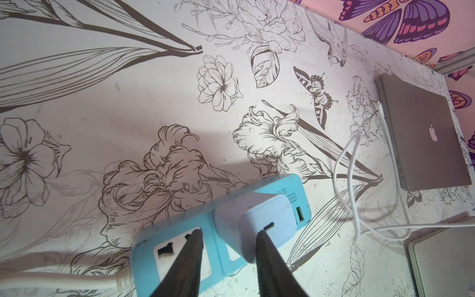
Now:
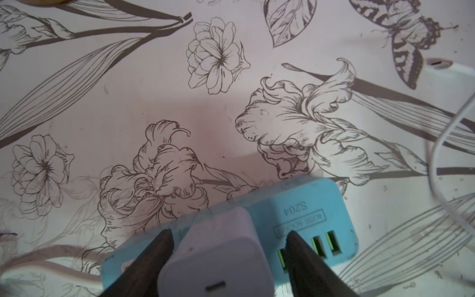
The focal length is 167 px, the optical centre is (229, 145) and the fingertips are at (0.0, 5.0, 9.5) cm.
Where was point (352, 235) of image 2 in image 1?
[308, 208]
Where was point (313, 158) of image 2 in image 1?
[280, 164]
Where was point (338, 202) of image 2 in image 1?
[301, 189]
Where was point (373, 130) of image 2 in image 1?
[308, 150]
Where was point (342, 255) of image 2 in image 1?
[304, 221]
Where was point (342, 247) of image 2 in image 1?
[304, 216]
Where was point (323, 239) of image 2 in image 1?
[295, 212]
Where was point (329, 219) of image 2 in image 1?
[298, 199]
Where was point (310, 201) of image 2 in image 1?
[288, 188]
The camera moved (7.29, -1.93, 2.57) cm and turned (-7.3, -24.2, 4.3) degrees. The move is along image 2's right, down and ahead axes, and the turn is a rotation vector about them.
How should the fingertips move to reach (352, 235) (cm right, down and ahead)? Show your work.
Match in image 1: (308, 208)
Lens distortion: small
With the camera's turn undone = (308, 208) rotated by (7.3, 24.2, -4.3) degrees = (423, 192)
Disparity in x = 423 - 352 = 71 px
Pixels from centre = 423 - 229 = 194 px
Depth = (focal length * move right - pixels from centre * move ahead) / disparity = (167 * 7.29 - 194 * 2.57) / 71 = (1217.43 - 498.58) / 71 = 718.85 / 71 = 10.1 cm
Right of the camera ≈ 7.5 cm
Down from the camera ≈ 5.0 cm
Offset = (right, down, depth) - fingertips = (7.5, 5.0, 10.1) - (0.0, 5.0, 9.5) = (7.5, 0.0, 0.6) cm
Between the fingers? no
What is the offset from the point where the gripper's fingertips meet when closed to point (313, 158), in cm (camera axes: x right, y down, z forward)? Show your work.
Match in image 1: (280, 164)
Lens distortion: small
With the camera's turn undone = (280, 164) rotated by (7.3, 24.2, -4.3) degrees = (375, 136)
Disparity in x = 375 - 313 = 62 px
Pixels from centre = 375 - 229 = 146 px
Depth = (focal length * move right - pixels from centre * move ahead) / disparity = (167 * 7.29 - 146 * 2.57) / 62 = (1217.43 - 375.22) / 62 = 842.21 / 62 = 13.6 cm
Right of the camera = (x - centre x) * depth / focal length = (313 - 229) * 13.6 / 167 = 6.8 cm
Down from the camera = (y - centre y) * depth / focal length = (158 - 145) * 13.6 / 167 = 1.1 cm
Offset = (right, down, depth) - fingertips = (6.8, 1.1, 13.6) - (0.0, 5.0, 9.5) = (6.8, -3.9, 4.1) cm
Between the fingers? no
